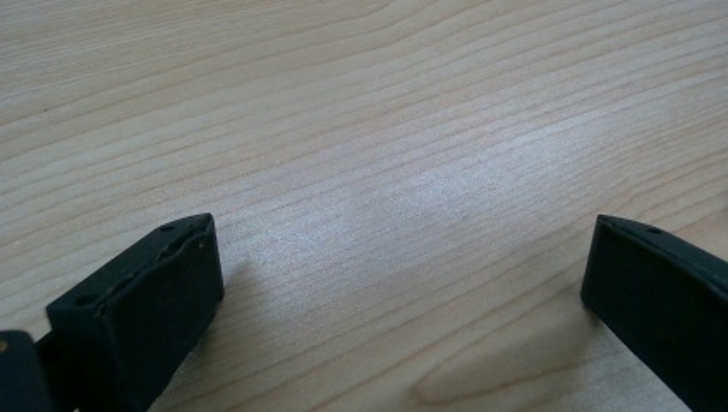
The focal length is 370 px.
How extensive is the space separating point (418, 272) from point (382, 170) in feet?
0.11

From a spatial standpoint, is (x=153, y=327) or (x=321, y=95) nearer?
(x=153, y=327)

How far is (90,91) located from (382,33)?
0.10 metres

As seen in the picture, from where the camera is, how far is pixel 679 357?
6.4cm

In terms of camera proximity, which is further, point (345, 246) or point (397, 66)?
point (397, 66)

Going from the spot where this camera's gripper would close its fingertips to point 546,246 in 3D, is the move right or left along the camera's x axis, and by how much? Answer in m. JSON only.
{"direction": "right", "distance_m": 0.040}

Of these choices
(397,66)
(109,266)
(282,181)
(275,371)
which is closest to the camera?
(109,266)

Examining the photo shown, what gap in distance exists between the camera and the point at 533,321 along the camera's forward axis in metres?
0.09

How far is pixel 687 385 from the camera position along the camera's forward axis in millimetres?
63

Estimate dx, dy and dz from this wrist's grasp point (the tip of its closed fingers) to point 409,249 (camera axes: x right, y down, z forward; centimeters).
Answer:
(0.2, 0.5, -1.1)

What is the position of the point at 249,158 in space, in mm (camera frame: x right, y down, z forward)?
(-34, -14, 114)

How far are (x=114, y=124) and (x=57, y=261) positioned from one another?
1.82 inches

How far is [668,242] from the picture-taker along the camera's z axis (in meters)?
0.07

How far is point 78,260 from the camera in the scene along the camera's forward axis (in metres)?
0.10

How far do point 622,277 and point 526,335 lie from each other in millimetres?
28

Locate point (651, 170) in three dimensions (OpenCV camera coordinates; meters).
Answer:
(0.089, -0.011, 0.113)

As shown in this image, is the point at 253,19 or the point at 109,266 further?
the point at 253,19

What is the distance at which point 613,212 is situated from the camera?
10.7 cm

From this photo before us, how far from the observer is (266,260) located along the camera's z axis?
100 millimetres

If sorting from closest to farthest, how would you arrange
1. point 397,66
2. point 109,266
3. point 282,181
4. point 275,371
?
point 109,266, point 275,371, point 282,181, point 397,66

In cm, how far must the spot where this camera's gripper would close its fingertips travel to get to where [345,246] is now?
1.9

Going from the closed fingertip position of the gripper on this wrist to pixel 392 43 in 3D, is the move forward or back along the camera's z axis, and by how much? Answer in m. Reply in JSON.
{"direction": "forward", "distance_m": 0.024}

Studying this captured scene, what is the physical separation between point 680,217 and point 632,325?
0.179 feet

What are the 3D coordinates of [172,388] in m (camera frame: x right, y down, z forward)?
(-0.045, 0.043, 0.087)

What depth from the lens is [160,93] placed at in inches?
4.93

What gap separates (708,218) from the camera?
106 millimetres

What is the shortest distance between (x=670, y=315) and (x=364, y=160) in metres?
0.08
